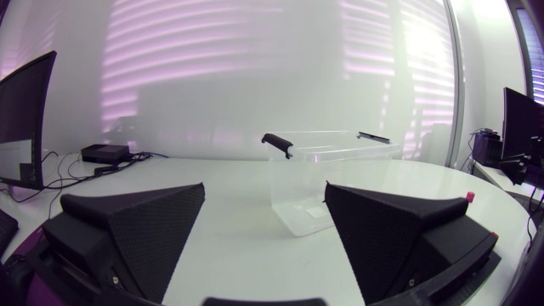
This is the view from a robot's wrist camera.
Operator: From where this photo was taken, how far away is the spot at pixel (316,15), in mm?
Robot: 718 mm
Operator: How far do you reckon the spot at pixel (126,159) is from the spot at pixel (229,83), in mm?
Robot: 550 mm
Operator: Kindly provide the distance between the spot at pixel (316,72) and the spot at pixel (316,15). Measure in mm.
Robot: 276 mm
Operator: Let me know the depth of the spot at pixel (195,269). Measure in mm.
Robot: 237 mm
